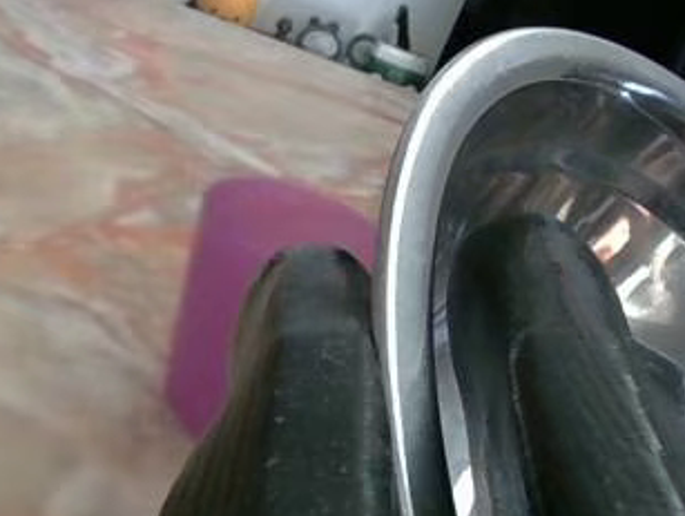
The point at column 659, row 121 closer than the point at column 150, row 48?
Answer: yes
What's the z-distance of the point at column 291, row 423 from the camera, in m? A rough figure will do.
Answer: about 0.06 meters
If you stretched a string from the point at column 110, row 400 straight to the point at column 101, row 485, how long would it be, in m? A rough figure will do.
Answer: about 0.04 meters
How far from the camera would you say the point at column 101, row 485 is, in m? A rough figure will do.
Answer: about 0.28 meters
